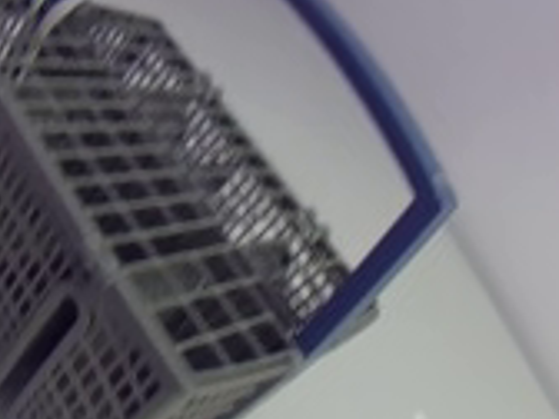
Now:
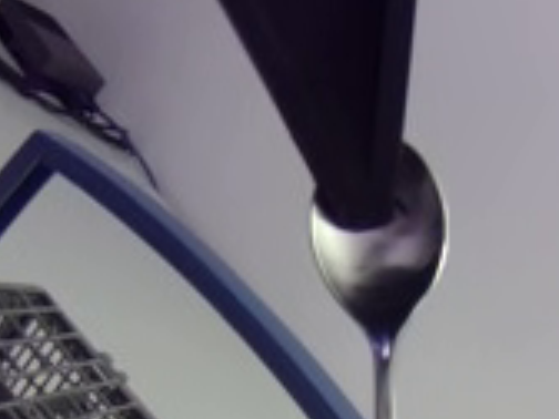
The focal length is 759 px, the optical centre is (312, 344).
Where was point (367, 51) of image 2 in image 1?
moved
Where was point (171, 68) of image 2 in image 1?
out of view
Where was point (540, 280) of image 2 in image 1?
out of view
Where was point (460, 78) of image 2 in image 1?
out of view
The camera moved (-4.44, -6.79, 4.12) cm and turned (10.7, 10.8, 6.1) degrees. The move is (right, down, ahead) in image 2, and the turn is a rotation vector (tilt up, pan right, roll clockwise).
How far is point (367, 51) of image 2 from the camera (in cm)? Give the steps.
Match in image 1: it moved, so can't triangulate
Depth by eye: about 12.9 cm
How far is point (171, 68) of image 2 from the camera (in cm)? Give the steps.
Match in image 1: out of view, so can't triangulate
Depth by eye: about 106.8 cm
